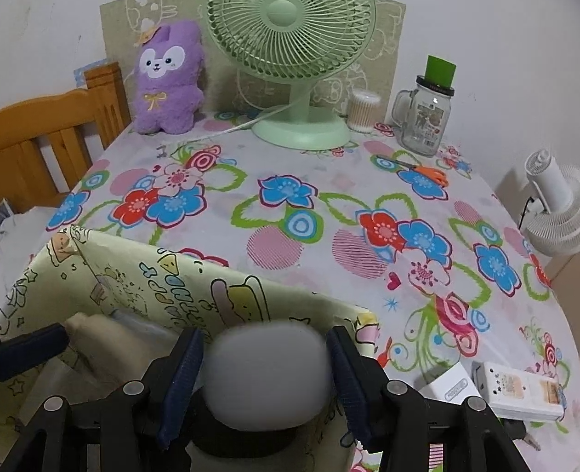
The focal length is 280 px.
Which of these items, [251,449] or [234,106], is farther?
[234,106]

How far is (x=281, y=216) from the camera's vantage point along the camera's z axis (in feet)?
1.016

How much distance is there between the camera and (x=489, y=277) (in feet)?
0.905

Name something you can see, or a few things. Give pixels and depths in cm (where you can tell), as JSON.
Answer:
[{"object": "cotton-swab tub", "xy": [363, 110], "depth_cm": 48.4}, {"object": "green fan", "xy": [292, 38], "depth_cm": 28.2}, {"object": "glass jar", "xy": [425, 116]}, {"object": "purple plush", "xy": [167, 80], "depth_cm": 39.6}, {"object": "floral tablecloth", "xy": [312, 221], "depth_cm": 30.8}]

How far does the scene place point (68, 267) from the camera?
14.4cm

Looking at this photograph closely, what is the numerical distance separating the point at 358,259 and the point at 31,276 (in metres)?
0.273

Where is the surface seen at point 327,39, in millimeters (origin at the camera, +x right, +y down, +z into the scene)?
(52, -240, 283)

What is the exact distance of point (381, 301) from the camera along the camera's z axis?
24.2cm

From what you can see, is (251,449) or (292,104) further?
(292,104)

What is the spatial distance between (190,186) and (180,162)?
74mm

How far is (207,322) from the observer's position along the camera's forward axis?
0.507 ft

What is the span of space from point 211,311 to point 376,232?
8.61 inches

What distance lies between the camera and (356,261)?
0.274m

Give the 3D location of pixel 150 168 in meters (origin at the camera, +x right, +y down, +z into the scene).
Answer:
(-0.201, -0.104, 0.373)

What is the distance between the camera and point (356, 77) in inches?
19.98

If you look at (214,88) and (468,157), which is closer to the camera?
(214,88)

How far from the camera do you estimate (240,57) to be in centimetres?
32.5

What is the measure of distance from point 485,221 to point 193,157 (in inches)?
17.65
